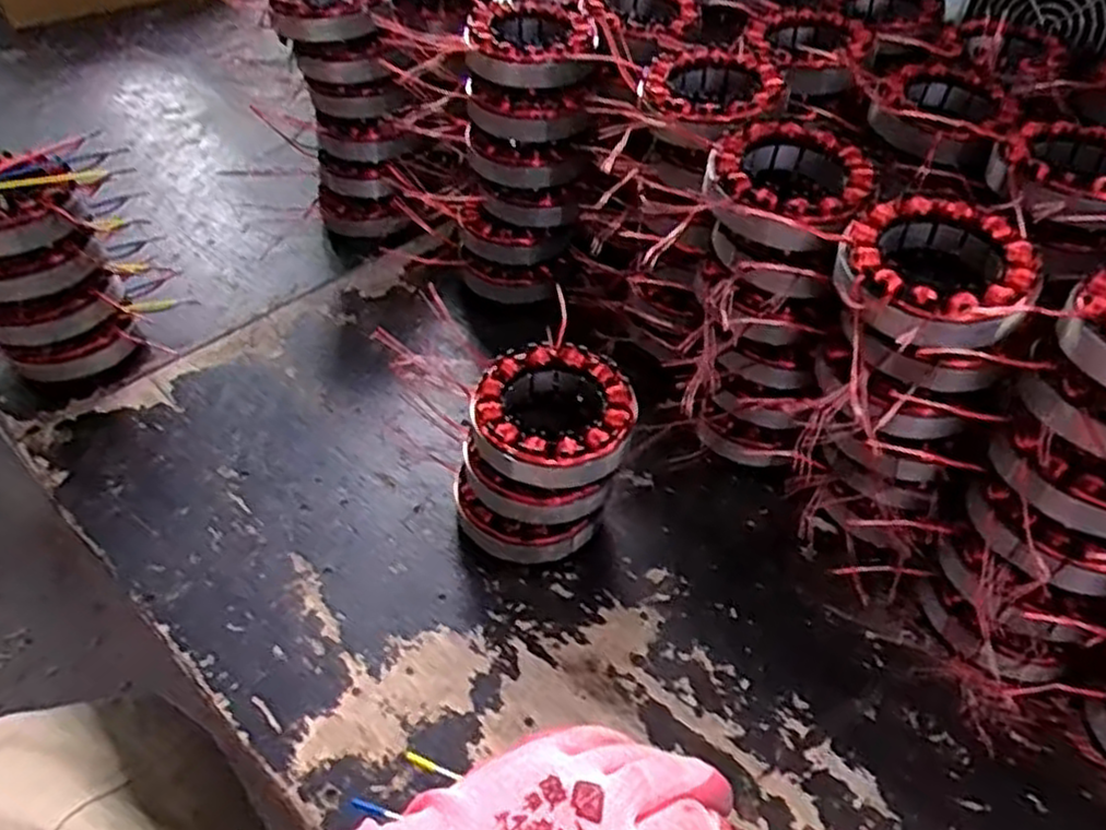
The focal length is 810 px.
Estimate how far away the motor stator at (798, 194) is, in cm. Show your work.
Edges: (702, 186), (874, 186)
Actual span ≈ 9.2 cm
Span in the image = 874 - 702 = 172 px
Depth = focal length × actual span / span in the image = 810 × 9.2 / 172 = 43.3 cm
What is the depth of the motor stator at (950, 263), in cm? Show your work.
Edges: (833, 273), (1042, 273)
Actual span ≈ 9.8 cm
Span in the image = 1042 - 833 = 209 px
Depth = focal length × actual span / span in the image = 810 × 9.8 / 209 = 38.0 cm
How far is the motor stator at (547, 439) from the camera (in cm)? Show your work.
Edges: (468, 414), (638, 414)
Actual span ≈ 9.3 cm
Span in the image = 638 - 468 = 170 px
Depth = focal length × actual span / span in the image = 810 × 9.3 / 170 = 44.3 cm
